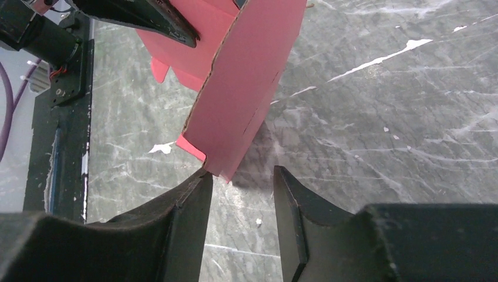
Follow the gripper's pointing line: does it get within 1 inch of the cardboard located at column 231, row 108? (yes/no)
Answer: No
